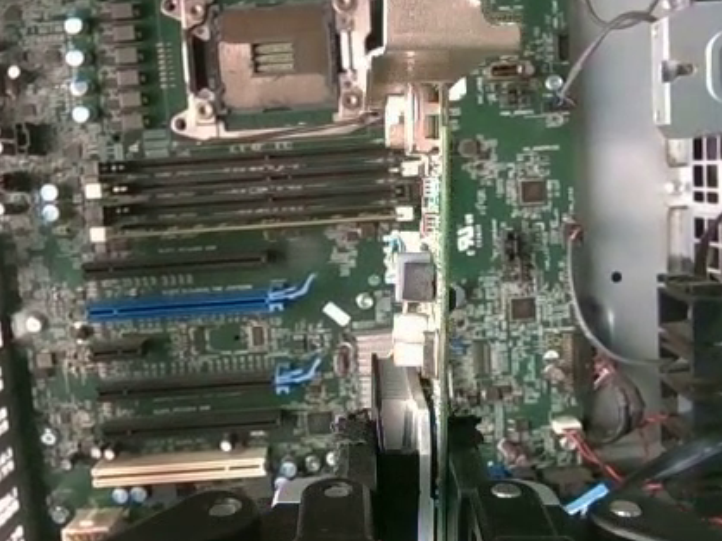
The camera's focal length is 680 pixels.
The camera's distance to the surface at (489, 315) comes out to 34.5cm.
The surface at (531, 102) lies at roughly 32.9cm from the camera.
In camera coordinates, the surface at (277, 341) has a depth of 34.6cm.
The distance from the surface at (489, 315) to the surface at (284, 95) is 14.9cm.
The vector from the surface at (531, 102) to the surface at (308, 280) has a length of 13.9cm.
